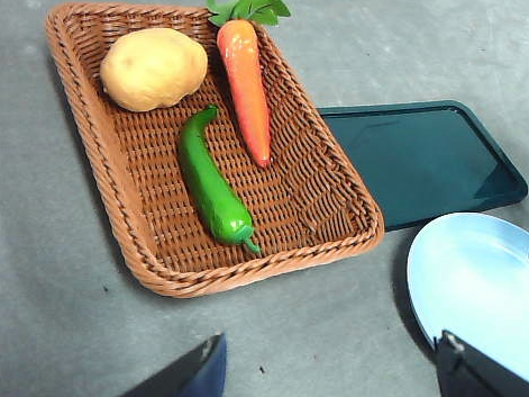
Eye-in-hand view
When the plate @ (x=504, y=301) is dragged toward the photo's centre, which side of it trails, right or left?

Right.

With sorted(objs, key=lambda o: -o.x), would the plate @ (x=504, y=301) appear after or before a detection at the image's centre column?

Before.

